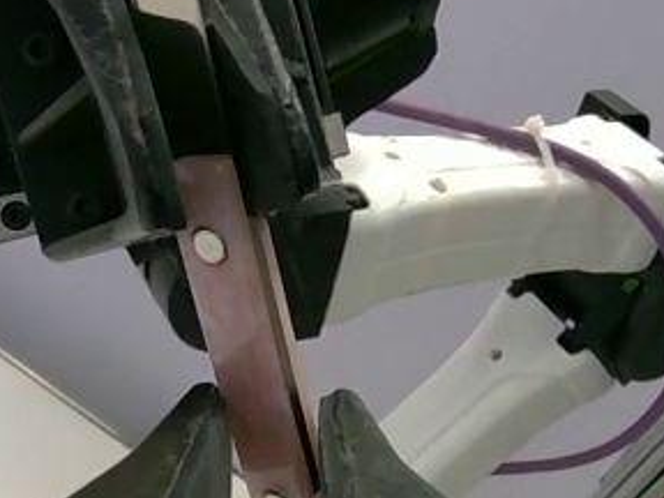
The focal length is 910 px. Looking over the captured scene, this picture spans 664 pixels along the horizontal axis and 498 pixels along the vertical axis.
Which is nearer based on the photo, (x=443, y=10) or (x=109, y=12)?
(x=109, y=12)

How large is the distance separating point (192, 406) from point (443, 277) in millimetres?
245

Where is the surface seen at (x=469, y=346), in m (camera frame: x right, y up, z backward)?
(0.073, -0.053, -0.484)

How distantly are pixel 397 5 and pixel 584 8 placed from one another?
0.475 m

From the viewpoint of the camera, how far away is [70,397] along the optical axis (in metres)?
0.772

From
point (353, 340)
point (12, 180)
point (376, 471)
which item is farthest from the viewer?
point (353, 340)

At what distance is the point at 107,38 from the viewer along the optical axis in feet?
0.411

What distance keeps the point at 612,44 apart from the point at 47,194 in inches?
24.94

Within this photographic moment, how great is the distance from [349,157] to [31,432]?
45.5 centimetres

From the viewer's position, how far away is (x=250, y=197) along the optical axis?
138 mm

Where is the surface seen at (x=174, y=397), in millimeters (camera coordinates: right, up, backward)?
(-143, -134, -804)

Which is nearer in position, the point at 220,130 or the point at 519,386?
the point at 220,130

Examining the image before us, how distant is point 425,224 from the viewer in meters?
0.346

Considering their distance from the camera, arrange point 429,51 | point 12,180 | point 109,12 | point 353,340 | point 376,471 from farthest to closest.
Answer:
point 353,340
point 429,51
point 12,180
point 109,12
point 376,471

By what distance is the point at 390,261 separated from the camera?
34.5 centimetres

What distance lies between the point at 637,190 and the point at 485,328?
0.398 ft

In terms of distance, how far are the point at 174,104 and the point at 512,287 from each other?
375 mm

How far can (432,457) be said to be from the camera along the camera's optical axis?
0.467 metres

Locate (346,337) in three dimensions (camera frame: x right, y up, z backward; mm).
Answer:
(13, -78, -787)

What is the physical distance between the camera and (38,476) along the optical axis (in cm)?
65.1

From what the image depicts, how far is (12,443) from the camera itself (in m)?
0.662

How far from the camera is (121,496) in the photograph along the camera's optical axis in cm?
9.6

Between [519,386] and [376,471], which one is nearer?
[376,471]
